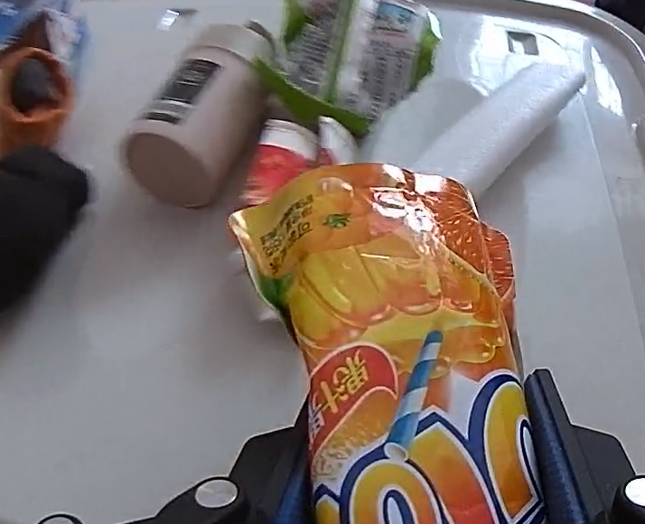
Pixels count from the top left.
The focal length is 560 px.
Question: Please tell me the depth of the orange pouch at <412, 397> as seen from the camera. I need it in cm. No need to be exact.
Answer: 9 centimetres

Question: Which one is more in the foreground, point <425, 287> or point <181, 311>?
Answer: point <425, 287>

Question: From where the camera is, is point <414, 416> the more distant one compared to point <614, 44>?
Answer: no

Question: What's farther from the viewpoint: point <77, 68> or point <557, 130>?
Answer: point <77, 68>

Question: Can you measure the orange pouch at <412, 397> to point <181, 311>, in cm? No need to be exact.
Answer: 13 centimetres

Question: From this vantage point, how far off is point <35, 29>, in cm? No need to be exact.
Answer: 25 centimetres

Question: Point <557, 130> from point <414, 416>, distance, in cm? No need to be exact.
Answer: 22 centimetres

